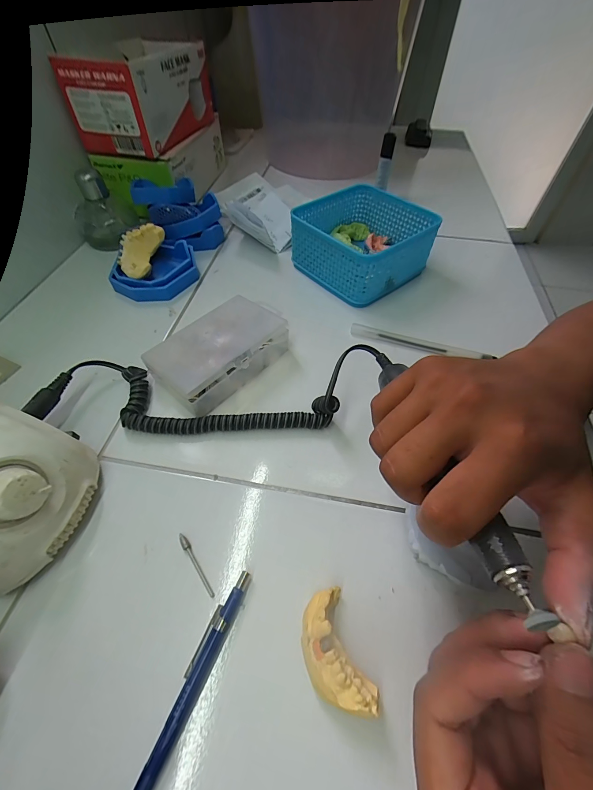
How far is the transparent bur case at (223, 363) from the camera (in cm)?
30.0
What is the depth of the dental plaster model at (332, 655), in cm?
17.8
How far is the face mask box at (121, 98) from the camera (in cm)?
43.1
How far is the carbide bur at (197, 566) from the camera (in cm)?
21.0
